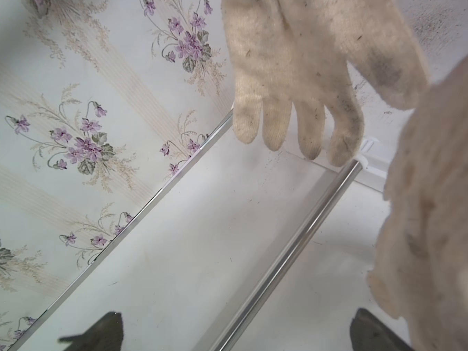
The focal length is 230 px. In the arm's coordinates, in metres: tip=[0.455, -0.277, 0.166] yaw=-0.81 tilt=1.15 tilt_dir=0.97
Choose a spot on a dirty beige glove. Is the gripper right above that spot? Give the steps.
Dirty beige glove: pixel (298, 30)
Spot straight below the gripper: (311, 349)
Gap right in the image: about 0.054 m (as if seen from straight overhead; perspective puts the point's pixel left of the landing spot)
Gap up in the image: about 0.151 m
Image right, in the arm's axes = (cos(yaw), sin(yaw)) = (cos(-0.81), sin(-0.81)) = (0.689, -0.724)
Image up, in the arm's axes = (-sin(yaw), cos(yaw)) = (0.724, 0.689)
Move = gap right * image right + gap up * image up = 0.054 * (0.689, -0.724) + 0.151 * (0.724, 0.689) = (0.147, 0.065) m
Goal = tip + move = (0.455, -0.277) + (0.147, 0.065) = (0.602, -0.212) m
Distance to move = sqrt(0.147^2 + 0.065^2) = 0.161 m
Lined up (within 0.02 m)? 0.161 >= 0.02, so no
